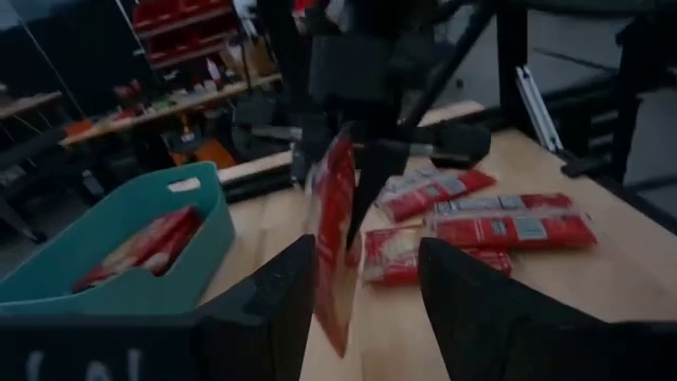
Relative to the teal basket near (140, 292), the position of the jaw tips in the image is higher.
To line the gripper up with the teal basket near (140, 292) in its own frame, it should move 22.2 centimetres to the left and 16.4 centimetres down.
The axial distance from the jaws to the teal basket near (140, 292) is 20.3 centimetres.
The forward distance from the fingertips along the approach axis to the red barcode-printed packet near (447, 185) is 38.2 centimetres.
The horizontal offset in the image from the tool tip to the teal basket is 22.2 centimetres to the left.
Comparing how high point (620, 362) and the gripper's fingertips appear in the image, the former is lower.
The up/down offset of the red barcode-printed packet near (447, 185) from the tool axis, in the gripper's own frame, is 10.6 centimetres down.
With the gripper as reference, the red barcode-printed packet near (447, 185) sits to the right.
